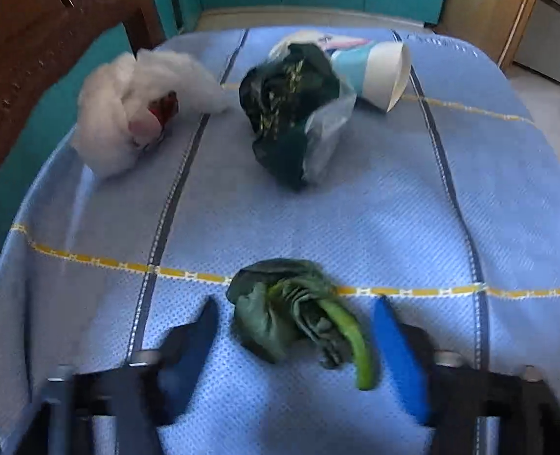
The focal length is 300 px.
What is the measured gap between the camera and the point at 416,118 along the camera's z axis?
18.6 centimetres

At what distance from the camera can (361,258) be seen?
137 mm

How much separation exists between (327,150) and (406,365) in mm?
106

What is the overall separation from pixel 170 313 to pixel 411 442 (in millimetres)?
121

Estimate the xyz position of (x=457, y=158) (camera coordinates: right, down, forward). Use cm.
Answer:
(11.4, -4.5, 16.6)

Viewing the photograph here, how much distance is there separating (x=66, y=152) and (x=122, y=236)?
0.298 feet

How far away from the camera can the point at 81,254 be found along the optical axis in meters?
0.146

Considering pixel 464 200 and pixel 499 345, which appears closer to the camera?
pixel 499 345

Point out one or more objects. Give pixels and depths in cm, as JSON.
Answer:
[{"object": "blue tablecloth", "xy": [307, 214], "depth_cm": 15.1}, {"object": "tipped paper cup", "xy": [381, 72], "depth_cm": 15.4}, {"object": "dark crumpled bag", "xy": [292, 110], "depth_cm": 13.3}, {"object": "stalk", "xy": [302, 321], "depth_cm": 11.2}]

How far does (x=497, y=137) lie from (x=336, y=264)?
0.543 feet

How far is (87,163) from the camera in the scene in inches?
6.11

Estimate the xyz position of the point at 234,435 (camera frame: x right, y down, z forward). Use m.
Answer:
(-0.020, 0.084, 0.100)

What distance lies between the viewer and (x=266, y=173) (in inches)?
6.54

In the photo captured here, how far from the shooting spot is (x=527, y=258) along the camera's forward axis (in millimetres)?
127

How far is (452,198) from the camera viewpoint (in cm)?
15.0

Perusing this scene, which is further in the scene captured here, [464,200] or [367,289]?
[464,200]

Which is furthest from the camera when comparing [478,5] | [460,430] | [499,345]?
[478,5]

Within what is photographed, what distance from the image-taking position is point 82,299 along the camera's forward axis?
0.132 metres
